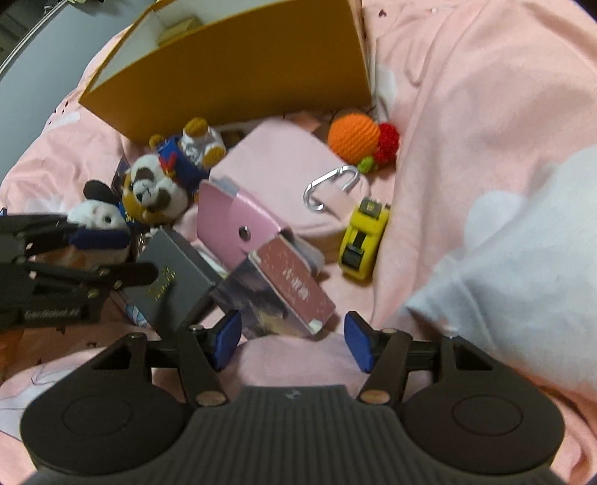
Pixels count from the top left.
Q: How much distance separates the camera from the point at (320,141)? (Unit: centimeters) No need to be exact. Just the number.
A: 21
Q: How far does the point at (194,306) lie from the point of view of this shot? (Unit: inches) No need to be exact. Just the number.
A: 8
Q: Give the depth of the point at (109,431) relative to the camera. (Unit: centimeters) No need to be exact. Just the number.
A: 4
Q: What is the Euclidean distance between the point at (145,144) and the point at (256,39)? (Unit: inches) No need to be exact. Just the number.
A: 9
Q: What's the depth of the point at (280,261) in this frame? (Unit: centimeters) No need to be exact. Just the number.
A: 15
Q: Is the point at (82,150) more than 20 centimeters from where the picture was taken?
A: Yes.
